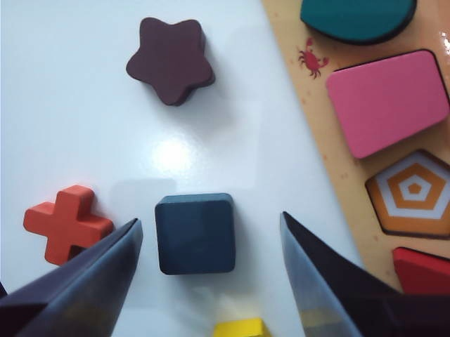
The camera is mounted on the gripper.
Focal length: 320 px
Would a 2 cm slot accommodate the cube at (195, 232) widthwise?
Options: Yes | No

No

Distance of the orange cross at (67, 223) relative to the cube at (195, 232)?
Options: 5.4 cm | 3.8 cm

5.4 cm

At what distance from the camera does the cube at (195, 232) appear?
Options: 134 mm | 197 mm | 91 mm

134 mm

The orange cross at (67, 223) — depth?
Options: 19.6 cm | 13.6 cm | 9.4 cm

13.6 cm

